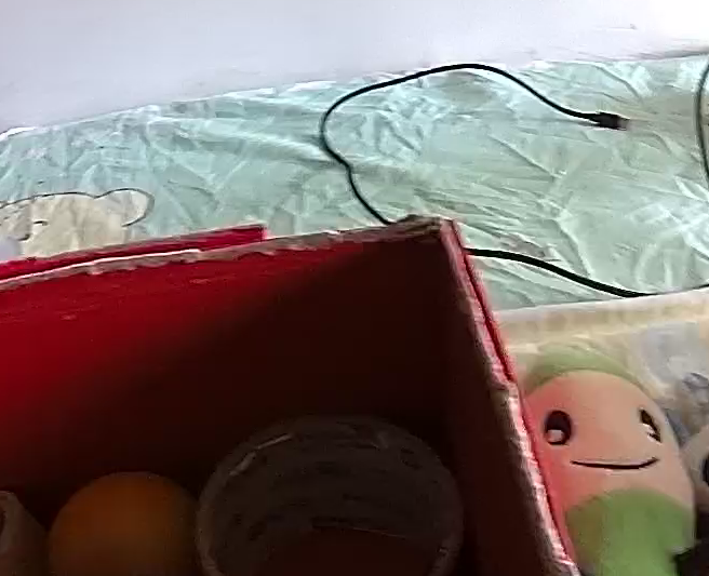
Q1. Depth of the green bear-print sheet at (504,175) from the viewer?
1: 0.259 m
2: 0.498 m
3: 1.844 m
4: 0.958 m
A1. 2

Q2. Depth of the surface at (206,311) from the viewer?
1: 0.234 m
2: 0.133 m
3: 0.075 m
4: 0.043 m
A2. 1

Q3. Depth of the surface at (273,471) from the viewer?
1: 0.058 m
2: 0.157 m
3: 0.260 m
4: 0.095 m
A3. 3

Q4. Depth of the surface at (419,260) from the viewer?
1: 0.108 m
2: 0.227 m
A4. 2

Q5. Depth of the surface at (636,507) from the viewer?
1: 0.210 m
2: 0.121 m
A5. 1

Q6. Depth of the surface at (497,8) from the viewer?
1: 0.609 m
2: 0.425 m
A6. 1

Q7. Range to the surface at (613,182)?
1: 0.894 m
2: 0.485 m
A7. 2

Q8. What is the Euclidean distance between the green bear-print sheet at (504,175) and the surface at (613,182)?
1: 0.134 m
2: 0.036 m
3: 0.018 m
4: 0.069 m
A8. 4

